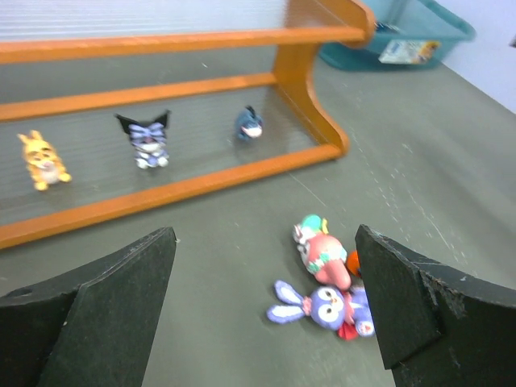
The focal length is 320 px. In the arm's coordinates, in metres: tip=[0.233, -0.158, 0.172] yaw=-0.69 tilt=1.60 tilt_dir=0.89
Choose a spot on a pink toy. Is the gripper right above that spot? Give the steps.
Pink toy: at (323, 254)
Going straight down, the gripper lands at: (231, 339)
Error right in the picture ≈ 0.074 m
Error up in the picture ≈ 0.065 m
Picture right, in the arm's axes = (cos(yaw), sin(yaw)) = (cos(-0.69), sin(-0.69)) = (0.771, -0.637)
Picture up, in the arm's axes = (-sin(yaw), cos(yaw)) = (0.637, 0.771)
Move = error right × picture right + error up × picture up = 0.074 × (0.771, -0.637) + 0.065 × (0.637, 0.771) = (0.098, 0.003) m
New position = tip + move = (0.233, -0.158) + (0.098, 0.003) = (0.331, -0.155) m
Length of the move = √(0.098² + 0.003²) = 0.098 m
Lined up (within 0.02 m)? 0.098 ≥ 0.02, so no
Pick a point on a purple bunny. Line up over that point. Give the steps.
Purple bunny: at (325, 306)
Going straight down, the gripper lands at: (231, 339)
Error right in the picture ≈ 0.075 m
Error up in the picture ≈ 0.023 m
Picture right, in the arm's axes = (cos(yaw), sin(yaw)) = (cos(-0.69), sin(-0.69)) = (0.771, -0.637)
Picture up, in the arm's axes = (-sin(yaw), cos(yaw)) = (0.637, 0.771)
Move = error right × picture right + error up × picture up = 0.075 × (0.771, -0.637) + 0.023 × (0.637, 0.771) = (0.072, -0.030) m
New position = tip + move = (0.233, -0.158) + (0.072, -0.030) = (0.305, -0.188) m
Length of the move = √(0.072² + (-0.030)²) = 0.078 m
Lined up before the move (within 0.02 m)? 0.078 ≥ 0.02, so no
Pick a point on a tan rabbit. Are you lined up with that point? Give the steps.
Tan rabbit: at (45, 167)
Going straight down, the gripper lands at: (231, 339)
Error right in the picture ≈ -0.189 m
Error up in the picture ≈ 0.123 m
Picture right, in the arm's axes = (cos(yaw), sin(yaw)) = (cos(-0.69), sin(-0.69)) = (0.771, -0.637)
Picture up, in the arm's axes = (-sin(yaw), cos(yaw)) = (0.637, 0.771)
Move = error right × picture right + error up × picture up = -0.189 × (0.771, -0.637) + 0.123 × (0.637, 0.771) = (-0.067, 0.215) m
New position = tip + move = (0.233, -0.158) + (-0.067, 0.215) = (0.166, 0.057) m
Length of the move = √((-0.067)² + 0.215²) = 0.225 m
Lined up (within 0.02 m)? 0.225 ≥ 0.02, so no
